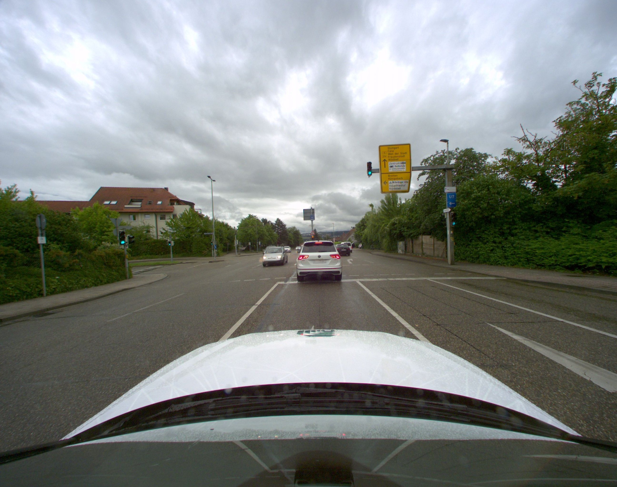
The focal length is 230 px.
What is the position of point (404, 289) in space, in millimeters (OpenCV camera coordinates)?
(2896, 1475, 7299)

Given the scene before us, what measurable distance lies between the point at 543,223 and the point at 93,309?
19.2m

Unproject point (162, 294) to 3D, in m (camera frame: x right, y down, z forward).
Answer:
(-5.48, 1.88, 8.44)

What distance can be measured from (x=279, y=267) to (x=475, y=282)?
36.8ft

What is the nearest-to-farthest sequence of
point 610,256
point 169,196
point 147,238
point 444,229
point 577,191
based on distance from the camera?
point 610,256 → point 577,191 → point 444,229 → point 147,238 → point 169,196

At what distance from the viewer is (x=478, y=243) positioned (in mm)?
14060

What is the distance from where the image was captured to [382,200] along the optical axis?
29.5 m

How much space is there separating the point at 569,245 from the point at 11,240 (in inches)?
925

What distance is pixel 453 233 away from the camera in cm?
1636

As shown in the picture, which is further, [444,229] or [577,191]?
[444,229]

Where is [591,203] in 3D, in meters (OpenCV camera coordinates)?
(13.25, -1.80, 10.98)

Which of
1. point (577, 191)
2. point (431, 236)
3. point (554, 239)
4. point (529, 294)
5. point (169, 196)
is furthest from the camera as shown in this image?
point (169, 196)

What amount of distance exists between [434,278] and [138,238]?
45350 mm

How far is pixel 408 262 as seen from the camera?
694 inches

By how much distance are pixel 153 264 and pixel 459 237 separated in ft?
104

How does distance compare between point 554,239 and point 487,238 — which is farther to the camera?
point 487,238

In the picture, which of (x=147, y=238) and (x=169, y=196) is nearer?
(x=147, y=238)

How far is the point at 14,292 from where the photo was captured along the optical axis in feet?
14.6

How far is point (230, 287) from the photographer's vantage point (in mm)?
8867

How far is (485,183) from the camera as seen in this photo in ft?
40.9

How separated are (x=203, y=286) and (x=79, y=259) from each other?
7769 mm

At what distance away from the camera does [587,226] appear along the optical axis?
1036 cm

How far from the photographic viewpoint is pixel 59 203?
146 feet
